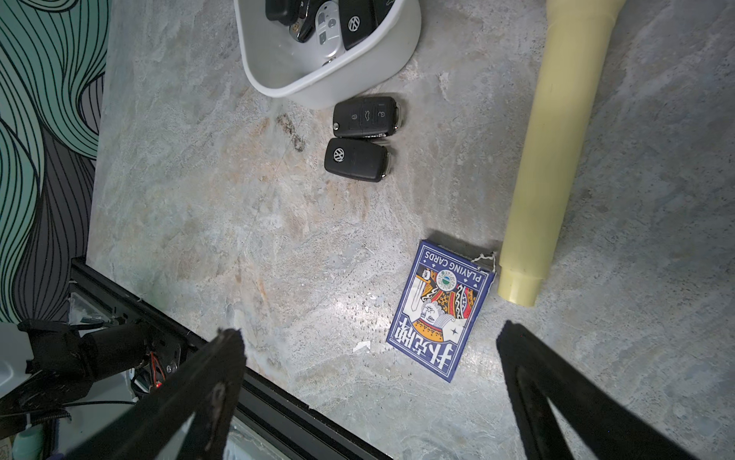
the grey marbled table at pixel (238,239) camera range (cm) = 32.8
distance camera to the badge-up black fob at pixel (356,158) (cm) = 24.9
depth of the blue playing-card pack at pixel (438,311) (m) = 0.205
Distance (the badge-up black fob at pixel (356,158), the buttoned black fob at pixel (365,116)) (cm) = 3.7
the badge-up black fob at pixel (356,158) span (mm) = 65
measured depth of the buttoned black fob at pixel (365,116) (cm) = 24.5
